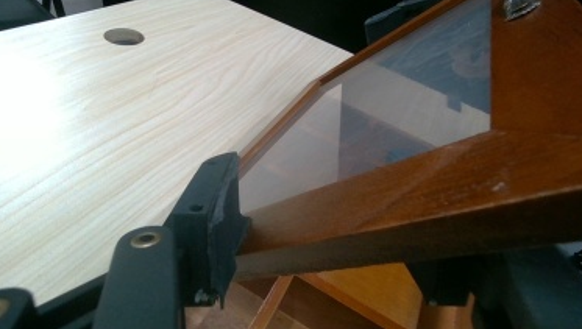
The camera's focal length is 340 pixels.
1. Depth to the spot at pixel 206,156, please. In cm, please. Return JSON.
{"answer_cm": 32.1}
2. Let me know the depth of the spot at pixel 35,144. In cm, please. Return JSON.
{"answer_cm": 28.1}
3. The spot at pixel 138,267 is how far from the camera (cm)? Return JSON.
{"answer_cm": 6.1}
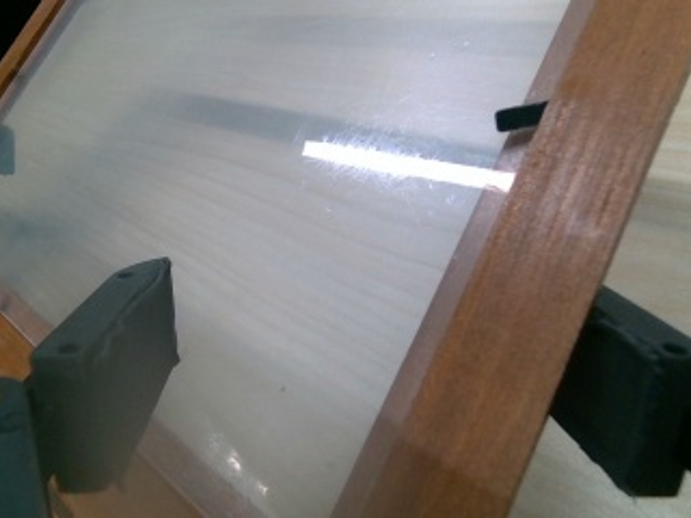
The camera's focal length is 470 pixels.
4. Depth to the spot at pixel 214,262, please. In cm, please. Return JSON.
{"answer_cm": 19.5}
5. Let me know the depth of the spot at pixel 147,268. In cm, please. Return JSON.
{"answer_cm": 8.5}
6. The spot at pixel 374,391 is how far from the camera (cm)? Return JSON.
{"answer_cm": 13.9}
